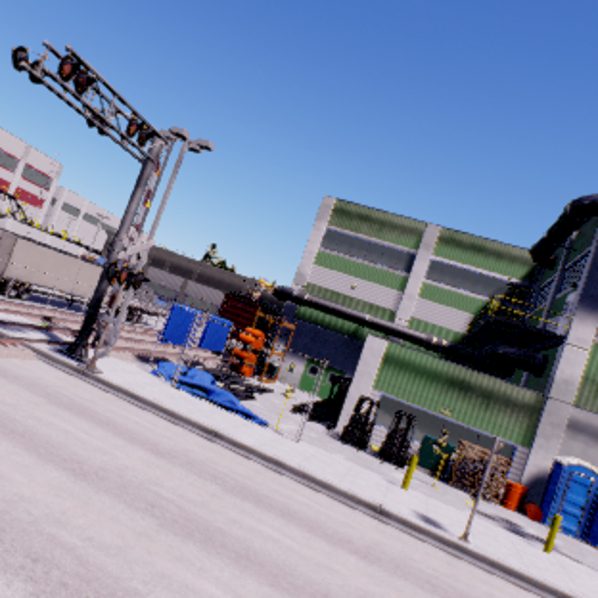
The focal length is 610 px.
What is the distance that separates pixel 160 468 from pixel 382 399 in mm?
19523

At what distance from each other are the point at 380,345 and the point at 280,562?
21070mm

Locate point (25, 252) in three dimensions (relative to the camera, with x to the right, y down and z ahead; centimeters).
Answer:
(-1718, -291, 3582)

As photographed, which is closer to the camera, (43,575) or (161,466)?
(43,575)

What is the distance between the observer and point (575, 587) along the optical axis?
18.3 metres

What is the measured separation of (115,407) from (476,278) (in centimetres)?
3500

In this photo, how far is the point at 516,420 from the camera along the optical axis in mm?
30759

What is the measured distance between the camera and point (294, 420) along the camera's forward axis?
29.8 metres

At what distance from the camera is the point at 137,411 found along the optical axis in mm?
18388

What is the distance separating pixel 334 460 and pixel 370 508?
14.4 ft

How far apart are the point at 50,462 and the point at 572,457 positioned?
24.5 m

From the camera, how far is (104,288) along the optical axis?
71.5 ft

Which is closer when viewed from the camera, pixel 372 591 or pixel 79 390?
pixel 372 591

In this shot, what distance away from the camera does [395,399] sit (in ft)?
104

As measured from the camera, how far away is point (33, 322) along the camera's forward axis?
2603 cm

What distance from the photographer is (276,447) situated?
20400 millimetres

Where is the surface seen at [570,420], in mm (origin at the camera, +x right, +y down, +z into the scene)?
(11341, 5135, 30427)

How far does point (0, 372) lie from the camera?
52.3ft

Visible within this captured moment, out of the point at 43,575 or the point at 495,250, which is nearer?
the point at 43,575

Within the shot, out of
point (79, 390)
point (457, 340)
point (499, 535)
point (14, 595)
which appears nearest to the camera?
point (14, 595)

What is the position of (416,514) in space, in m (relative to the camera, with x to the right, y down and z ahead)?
(3.07, 6.03, 19.05)

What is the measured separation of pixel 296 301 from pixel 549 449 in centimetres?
2181

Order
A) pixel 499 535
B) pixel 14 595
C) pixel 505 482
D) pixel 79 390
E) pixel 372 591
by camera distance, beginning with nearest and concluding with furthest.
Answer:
1. pixel 14 595
2. pixel 372 591
3. pixel 79 390
4. pixel 499 535
5. pixel 505 482
